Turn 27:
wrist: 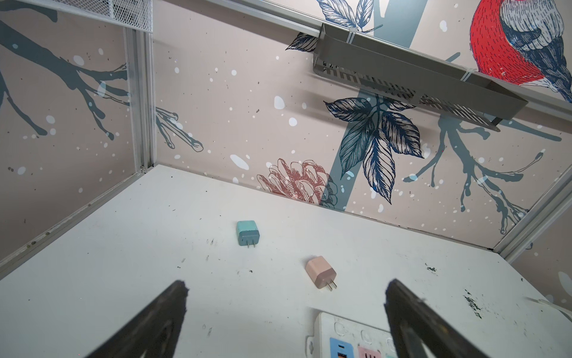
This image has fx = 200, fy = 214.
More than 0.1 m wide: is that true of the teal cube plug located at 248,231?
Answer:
No.
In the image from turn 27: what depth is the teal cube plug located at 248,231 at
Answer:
Approx. 0.417 m.
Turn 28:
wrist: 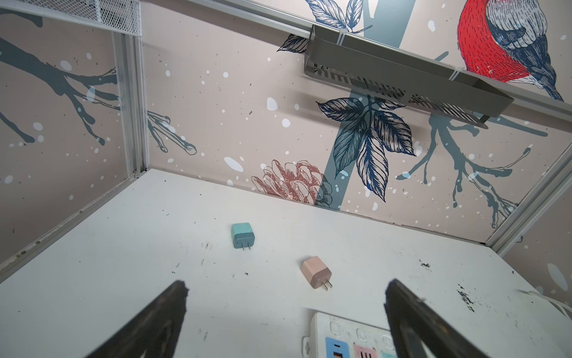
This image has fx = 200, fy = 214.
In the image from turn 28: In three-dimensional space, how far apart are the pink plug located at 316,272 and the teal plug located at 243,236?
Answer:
Approx. 0.159 m.
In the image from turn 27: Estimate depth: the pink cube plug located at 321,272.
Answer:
Approx. 0.380 m.
